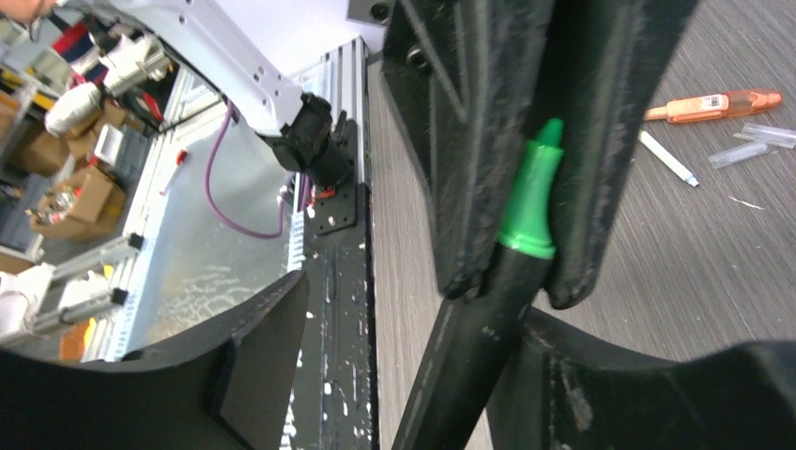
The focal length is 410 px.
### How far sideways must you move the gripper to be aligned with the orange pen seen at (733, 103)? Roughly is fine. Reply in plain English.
Compared with the fingertips, the orange pen seen at (733, 103) sits off to the side by 0.33 metres right.

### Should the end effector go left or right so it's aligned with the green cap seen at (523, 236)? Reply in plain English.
Aligning the TCP with the green cap seen at (523, 236) requires a shift to the right.

